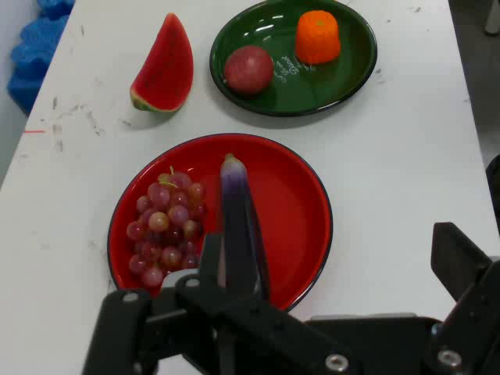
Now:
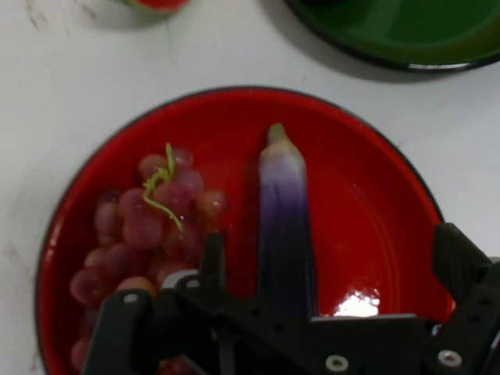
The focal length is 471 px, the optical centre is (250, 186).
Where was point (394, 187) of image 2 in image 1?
[295, 170]
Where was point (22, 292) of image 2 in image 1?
[99, 261]
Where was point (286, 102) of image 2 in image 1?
[231, 140]
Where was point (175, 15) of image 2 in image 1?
[172, 117]
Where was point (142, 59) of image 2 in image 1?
[156, 140]
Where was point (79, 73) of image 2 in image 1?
[123, 152]
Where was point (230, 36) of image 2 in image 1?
[202, 121]
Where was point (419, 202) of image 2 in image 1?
[307, 173]
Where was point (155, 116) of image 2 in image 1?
[164, 155]
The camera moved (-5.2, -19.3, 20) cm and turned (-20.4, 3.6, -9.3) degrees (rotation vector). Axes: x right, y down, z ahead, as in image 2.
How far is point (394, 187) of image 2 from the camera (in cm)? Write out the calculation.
Same point in image 1: (295, 170)
Lens distortion: small
Corrected for the turn = (295, 170) rotated by (20.4, -3.6, 9.3) degrees = (284, 0)
Disparity in y = 0 - 187 = -187 px
Pixels from centre = 0 - 186 = -186 px
Depth = (focal length * move down - pixels from centre * move ahead) / disparity = (471 * (-19.3) - (-186) * 20) / (-187) = (-9090.3 - (-3720)) / (-187) = -5370.3 / (-187) = 28.7 cm
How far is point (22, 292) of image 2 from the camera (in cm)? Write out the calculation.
Same point in image 1: (99, 261)
Lens distortion: small
Corrected for the turn = (99, 261) rotated by (20.4, -3.6, 9.3) degrees = (66, 63)
Disparity in y = 63 - 292 = -229 px
Pixels from centre = 63 - 186 = -123 px
Depth = (focal length * move down - pixels from centre * move ahead) / disparity = (471 * (-19.3) - (-123) * 20) / (-229) = (-9090.3 - (-2460)) / (-229) = -6630.3 / (-229) = 29.0 cm
